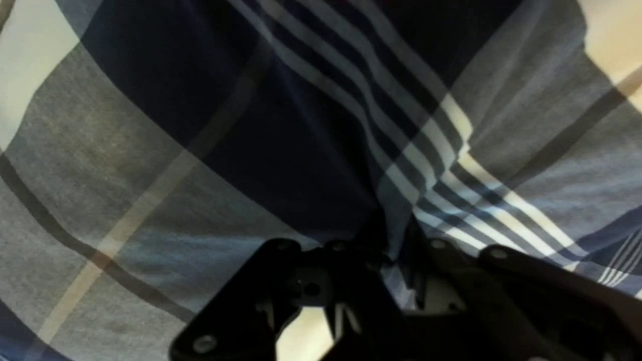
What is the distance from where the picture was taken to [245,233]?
173mm

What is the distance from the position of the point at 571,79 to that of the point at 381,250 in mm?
100

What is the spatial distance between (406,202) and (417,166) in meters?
0.015

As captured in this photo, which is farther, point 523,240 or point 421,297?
point 523,240

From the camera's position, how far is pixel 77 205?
6.84 inches

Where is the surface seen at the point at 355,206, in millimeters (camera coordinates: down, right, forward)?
(10, 14, 158)

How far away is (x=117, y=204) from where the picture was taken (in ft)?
0.564

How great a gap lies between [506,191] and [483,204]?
1.1cm

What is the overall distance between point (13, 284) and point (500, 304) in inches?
9.19

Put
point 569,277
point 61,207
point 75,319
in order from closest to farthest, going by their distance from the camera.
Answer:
point 569,277 < point 61,207 < point 75,319

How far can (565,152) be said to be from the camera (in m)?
0.154

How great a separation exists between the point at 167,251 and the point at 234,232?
3.6 cm

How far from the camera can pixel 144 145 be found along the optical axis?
16.1 cm

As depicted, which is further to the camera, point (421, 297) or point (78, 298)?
point (78, 298)

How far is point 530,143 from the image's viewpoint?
15.0 centimetres

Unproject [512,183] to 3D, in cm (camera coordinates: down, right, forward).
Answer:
(0.0, 7.9, 15.4)

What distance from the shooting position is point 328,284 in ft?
0.378

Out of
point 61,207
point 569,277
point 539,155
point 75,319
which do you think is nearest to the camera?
point 569,277

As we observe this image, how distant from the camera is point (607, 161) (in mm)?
156

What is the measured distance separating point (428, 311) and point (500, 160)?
7.2 centimetres

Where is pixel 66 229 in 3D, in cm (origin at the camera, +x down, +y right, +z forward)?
(2.3, -12.6, 18.1)

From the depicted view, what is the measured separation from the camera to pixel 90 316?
20.0 centimetres

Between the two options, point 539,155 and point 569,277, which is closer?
point 569,277
